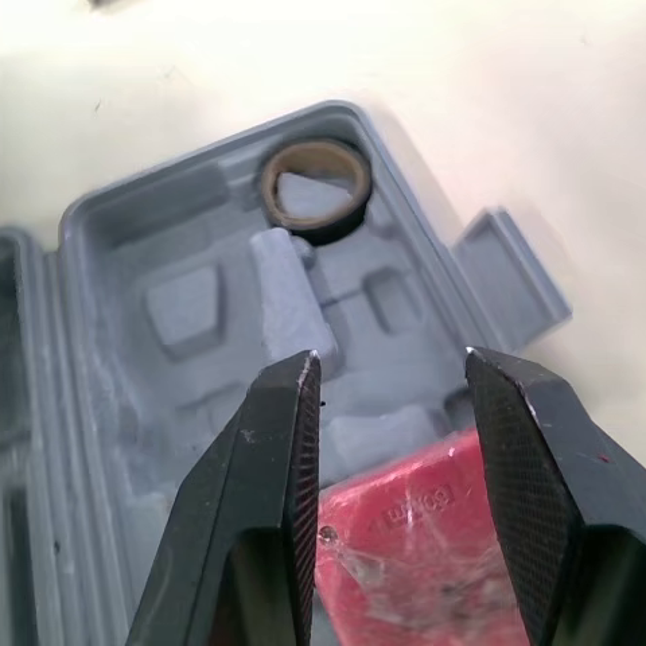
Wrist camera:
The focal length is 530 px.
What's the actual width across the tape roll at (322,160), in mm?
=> ~39 mm
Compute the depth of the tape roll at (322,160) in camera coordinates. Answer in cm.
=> ~19.6 cm
